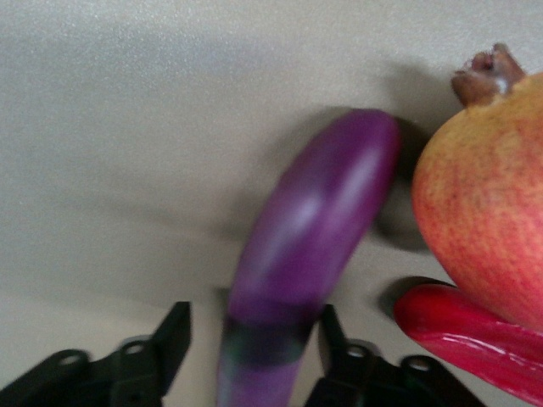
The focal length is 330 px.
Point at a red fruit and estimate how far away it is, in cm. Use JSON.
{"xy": [478, 194], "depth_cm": 8.1}
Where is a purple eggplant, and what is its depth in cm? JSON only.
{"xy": [323, 205], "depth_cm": 10.4}
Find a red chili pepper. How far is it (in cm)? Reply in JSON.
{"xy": [489, 347], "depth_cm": 13.3}
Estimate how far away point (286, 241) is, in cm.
10.9
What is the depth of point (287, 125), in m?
0.134
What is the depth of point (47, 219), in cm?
16.1
